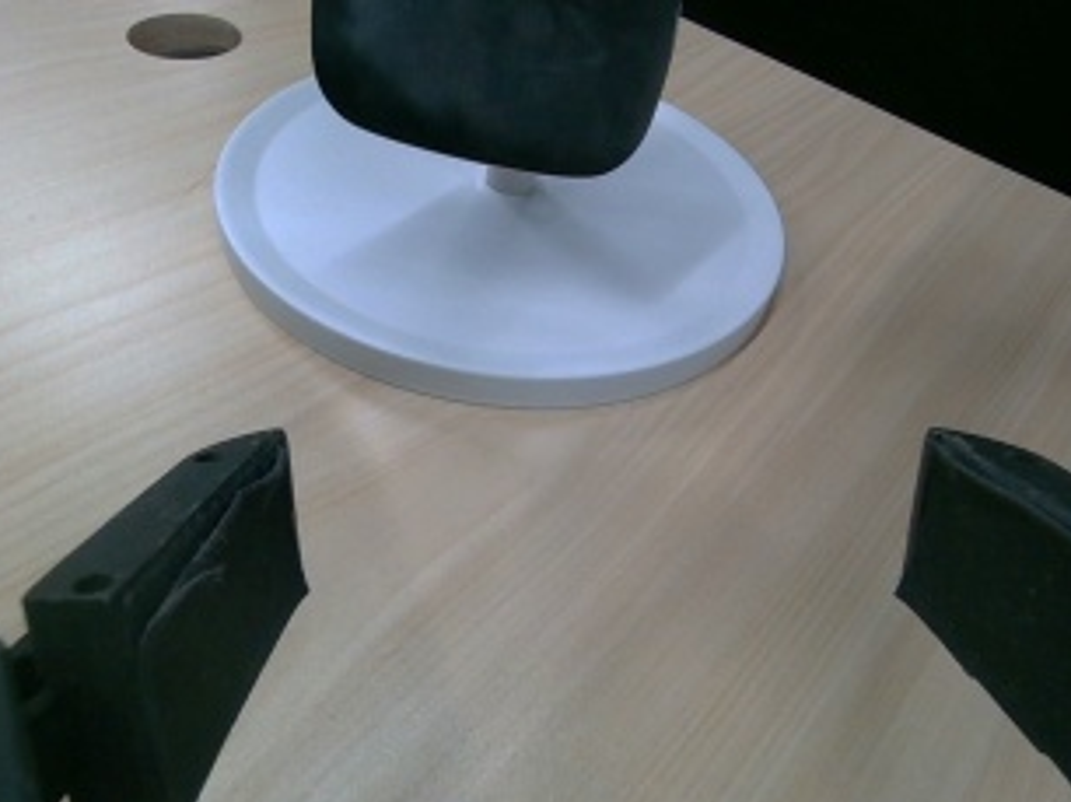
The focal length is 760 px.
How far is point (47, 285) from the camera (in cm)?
23.3
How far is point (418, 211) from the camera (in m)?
0.26
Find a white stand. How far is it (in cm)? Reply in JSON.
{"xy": [505, 288], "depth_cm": 24.3}
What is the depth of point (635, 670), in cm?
17.6
